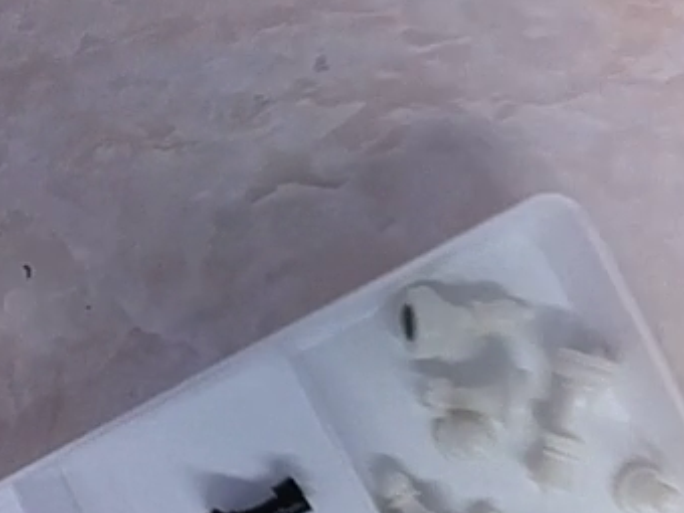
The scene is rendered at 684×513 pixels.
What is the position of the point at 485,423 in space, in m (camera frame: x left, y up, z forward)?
(-0.040, -0.046, 0.191)

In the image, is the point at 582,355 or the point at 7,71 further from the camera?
the point at 7,71

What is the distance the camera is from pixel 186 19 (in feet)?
0.734

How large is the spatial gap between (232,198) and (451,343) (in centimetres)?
7.7

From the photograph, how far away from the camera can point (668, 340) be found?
20.1 cm

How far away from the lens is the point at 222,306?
20.4 centimetres

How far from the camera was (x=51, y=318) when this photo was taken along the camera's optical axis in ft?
0.668

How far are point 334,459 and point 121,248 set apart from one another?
0.089 meters

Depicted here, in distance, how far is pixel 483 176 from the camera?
8.33 inches

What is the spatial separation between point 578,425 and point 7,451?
6.73 inches

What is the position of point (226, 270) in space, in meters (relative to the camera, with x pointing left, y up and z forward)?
(0.034, -0.004, 0.206)

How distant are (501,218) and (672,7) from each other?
0.106 m

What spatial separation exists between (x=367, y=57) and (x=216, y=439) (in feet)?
0.411

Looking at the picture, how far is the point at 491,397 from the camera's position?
0.628 feet

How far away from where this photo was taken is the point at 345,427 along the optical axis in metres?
0.195

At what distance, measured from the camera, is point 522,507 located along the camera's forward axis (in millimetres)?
189

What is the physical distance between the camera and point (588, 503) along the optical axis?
189mm

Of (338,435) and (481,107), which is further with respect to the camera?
(481,107)

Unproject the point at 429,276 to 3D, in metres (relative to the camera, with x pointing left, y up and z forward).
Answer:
(-0.025, -0.006, 0.205)

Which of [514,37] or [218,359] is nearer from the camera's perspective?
[218,359]

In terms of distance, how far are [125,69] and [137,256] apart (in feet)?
0.207
